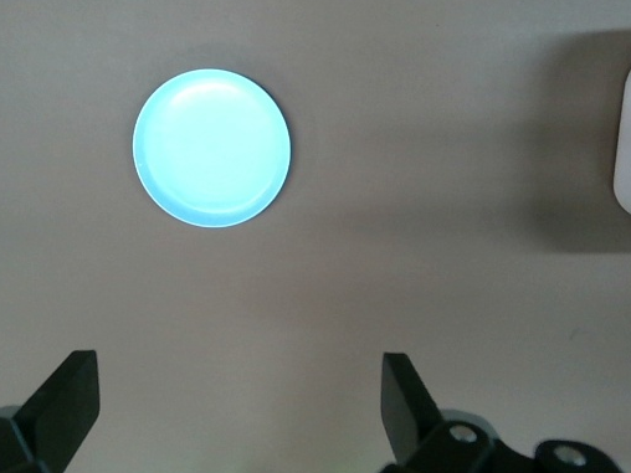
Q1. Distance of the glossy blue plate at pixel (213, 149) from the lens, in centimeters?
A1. 57.3 cm.

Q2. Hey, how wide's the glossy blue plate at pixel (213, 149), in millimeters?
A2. 187 mm.

